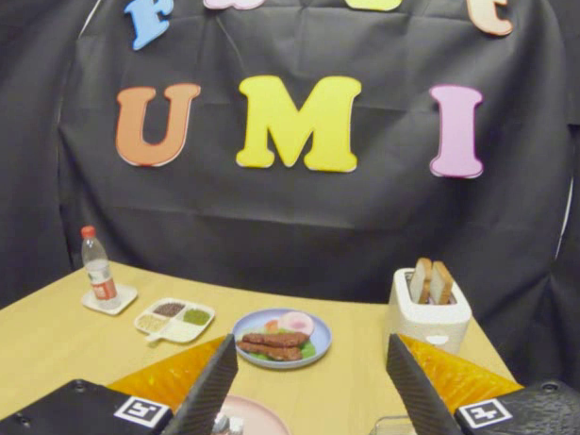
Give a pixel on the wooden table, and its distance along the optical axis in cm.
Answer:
[328, 416], 36.5 cm

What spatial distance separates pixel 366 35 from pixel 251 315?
36.56 inches

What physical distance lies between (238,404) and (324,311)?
0.379 metres

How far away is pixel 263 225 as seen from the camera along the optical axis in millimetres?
866

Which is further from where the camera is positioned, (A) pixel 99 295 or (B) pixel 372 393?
(A) pixel 99 295

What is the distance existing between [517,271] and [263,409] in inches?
31.83

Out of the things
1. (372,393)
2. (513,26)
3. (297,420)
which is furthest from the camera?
(513,26)

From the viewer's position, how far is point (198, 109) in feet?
2.788

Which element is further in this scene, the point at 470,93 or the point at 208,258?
the point at 208,258

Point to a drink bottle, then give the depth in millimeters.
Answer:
[99,268], 584 millimeters

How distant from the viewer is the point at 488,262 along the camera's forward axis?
2.446ft

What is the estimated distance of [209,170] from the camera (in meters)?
0.870

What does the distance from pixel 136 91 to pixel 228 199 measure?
559 millimetres

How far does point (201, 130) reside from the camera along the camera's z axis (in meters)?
0.857

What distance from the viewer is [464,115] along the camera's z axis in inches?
27.91

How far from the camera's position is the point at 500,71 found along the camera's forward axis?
24.92 inches

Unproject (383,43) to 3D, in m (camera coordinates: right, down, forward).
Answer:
(0.267, -0.594, 0.733)

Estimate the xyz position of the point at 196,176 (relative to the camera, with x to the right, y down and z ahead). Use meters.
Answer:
(-0.282, -0.137, 0.878)

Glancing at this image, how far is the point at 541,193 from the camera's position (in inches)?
25.50
